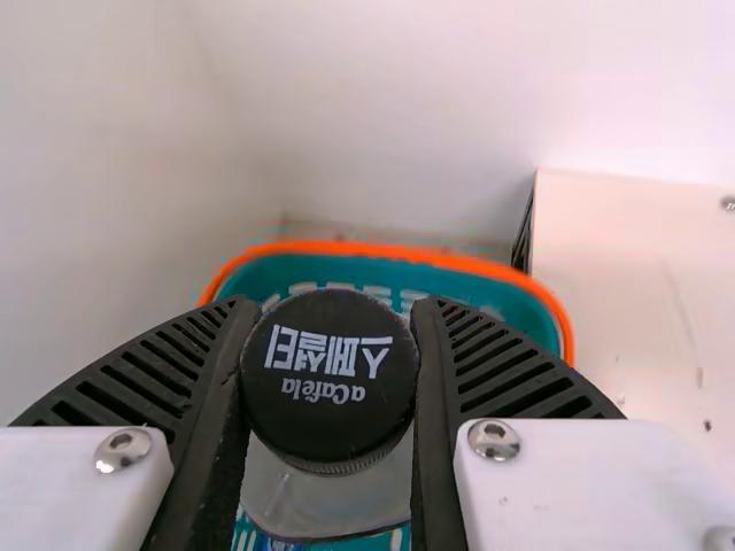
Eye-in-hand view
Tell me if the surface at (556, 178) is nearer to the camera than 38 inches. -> Yes.
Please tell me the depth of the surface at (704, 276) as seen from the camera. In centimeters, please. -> 37.4
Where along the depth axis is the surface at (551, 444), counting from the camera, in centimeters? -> 6.6
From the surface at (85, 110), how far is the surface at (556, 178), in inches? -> 15.8
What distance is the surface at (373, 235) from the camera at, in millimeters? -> 600
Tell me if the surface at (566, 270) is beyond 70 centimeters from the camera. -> No.
